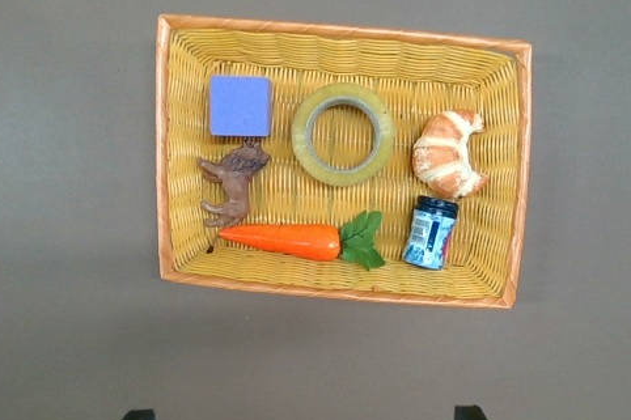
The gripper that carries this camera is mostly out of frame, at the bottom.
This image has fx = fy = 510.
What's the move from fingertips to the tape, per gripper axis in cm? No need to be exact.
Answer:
Getting the fingertips onto the tape requires moving 1 centimeter right, 16 centimeters up and 40 centimeters forward.
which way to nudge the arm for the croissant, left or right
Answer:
Aligning the TCP with the croissant requires a shift to the right.
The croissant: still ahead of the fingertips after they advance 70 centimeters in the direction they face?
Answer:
No.
